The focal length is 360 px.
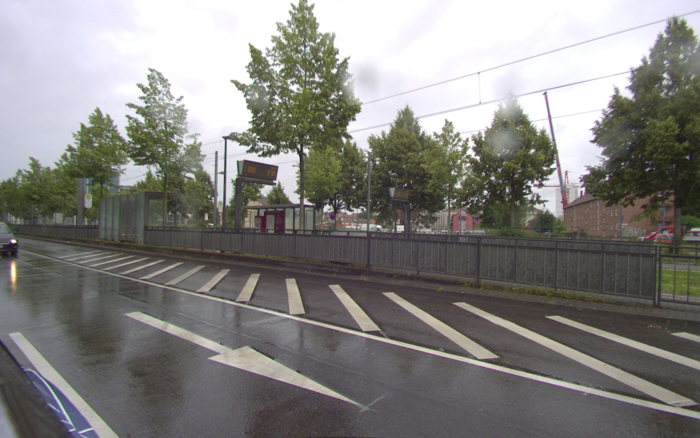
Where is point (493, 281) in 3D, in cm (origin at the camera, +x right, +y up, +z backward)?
(308, -127, -750)

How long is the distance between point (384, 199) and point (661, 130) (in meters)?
20.7

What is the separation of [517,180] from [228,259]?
84.5 feet

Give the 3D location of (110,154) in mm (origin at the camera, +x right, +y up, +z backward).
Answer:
(-15443, 4024, -24028)

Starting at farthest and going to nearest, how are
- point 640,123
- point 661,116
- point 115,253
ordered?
point 640,123 → point 661,116 → point 115,253

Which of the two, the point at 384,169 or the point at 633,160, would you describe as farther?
the point at 384,169

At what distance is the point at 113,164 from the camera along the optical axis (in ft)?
81.0

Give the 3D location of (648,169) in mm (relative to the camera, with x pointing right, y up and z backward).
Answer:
(19916, 3057, -23831)

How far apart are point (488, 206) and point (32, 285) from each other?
98.9 feet

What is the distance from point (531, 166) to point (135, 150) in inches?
1057

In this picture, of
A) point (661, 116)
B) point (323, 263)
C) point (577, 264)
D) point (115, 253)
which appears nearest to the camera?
point (577, 264)

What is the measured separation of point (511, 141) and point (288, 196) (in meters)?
29.4

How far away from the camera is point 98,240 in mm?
23306

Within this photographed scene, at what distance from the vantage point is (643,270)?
5777 mm

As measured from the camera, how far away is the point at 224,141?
14.2 metres

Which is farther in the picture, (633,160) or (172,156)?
(633,160)

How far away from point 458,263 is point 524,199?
88.1 feet

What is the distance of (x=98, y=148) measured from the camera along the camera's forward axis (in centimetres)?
2320

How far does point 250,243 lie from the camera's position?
12722 mm

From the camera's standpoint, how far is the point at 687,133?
20941 mm

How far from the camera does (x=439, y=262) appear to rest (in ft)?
26.6

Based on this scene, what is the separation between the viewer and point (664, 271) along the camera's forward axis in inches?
228

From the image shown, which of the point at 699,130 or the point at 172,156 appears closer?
the point at 172,156
